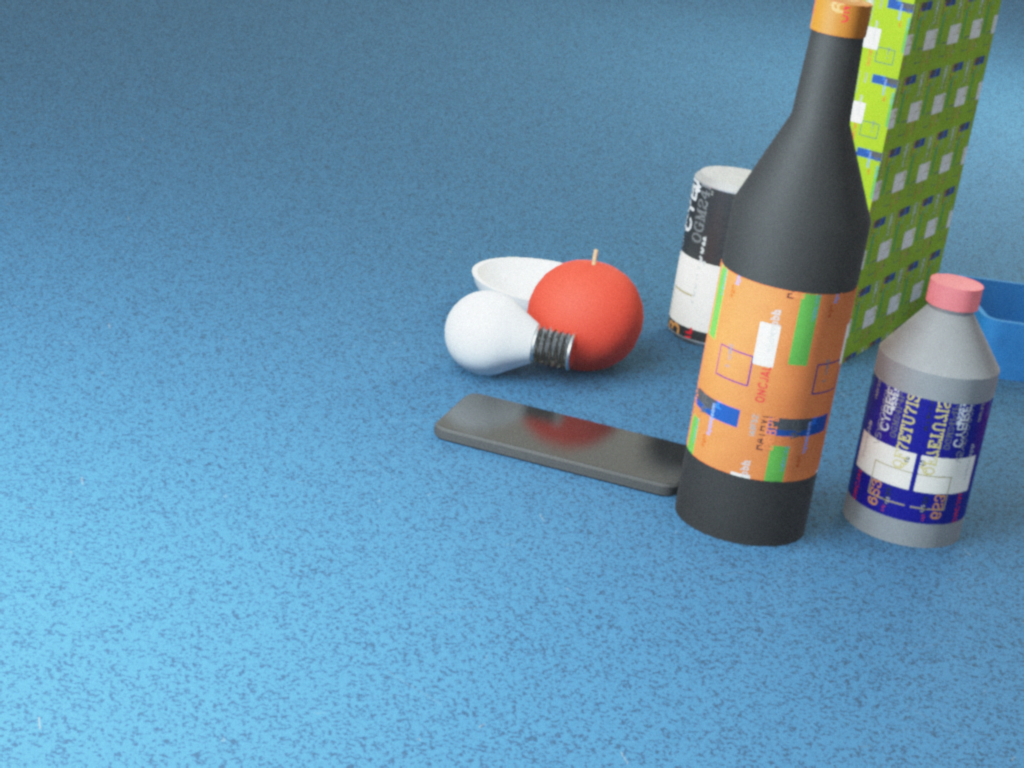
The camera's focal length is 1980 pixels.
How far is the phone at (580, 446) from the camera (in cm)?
121.6
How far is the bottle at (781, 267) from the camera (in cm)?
106.2
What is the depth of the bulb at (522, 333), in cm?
129.3
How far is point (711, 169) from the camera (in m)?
1.43
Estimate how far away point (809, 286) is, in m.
1.06
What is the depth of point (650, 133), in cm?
209.4
